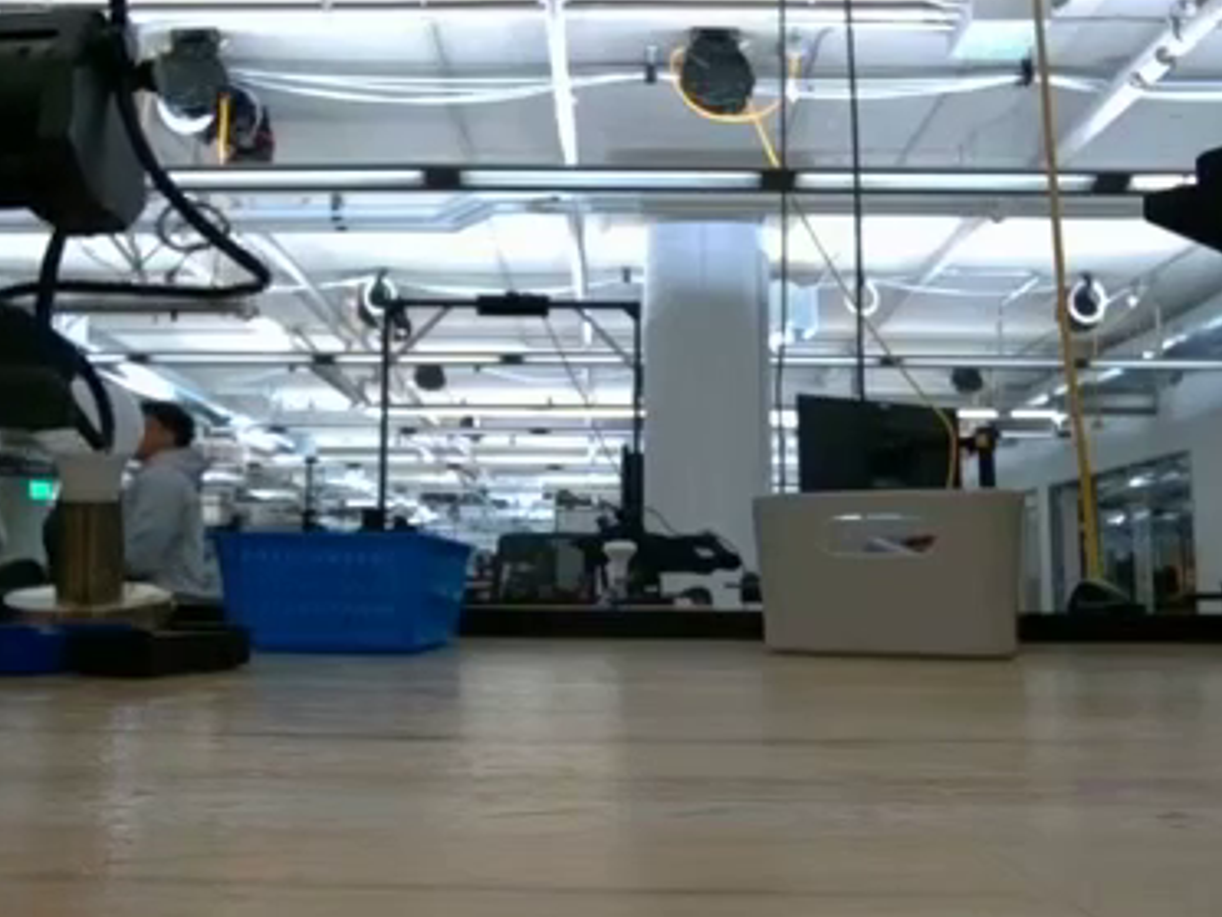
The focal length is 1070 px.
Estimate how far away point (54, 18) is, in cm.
37.3
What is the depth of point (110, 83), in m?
0.384
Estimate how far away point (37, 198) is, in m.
0.373
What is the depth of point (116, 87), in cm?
38.9
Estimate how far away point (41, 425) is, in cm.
34.9
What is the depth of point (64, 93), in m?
0.350
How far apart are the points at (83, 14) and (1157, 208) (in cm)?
40.9
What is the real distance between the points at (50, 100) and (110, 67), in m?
0.042
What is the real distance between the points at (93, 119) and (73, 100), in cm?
1.3
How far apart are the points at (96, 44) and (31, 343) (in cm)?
11.9
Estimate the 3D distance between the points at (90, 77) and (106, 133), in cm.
1.9
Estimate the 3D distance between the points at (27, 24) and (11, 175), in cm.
5.7
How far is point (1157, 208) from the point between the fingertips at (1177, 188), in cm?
2.2
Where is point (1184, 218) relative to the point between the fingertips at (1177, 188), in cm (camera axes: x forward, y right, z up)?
2.1, 1.4, -0.6
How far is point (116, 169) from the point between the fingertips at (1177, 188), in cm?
39.1
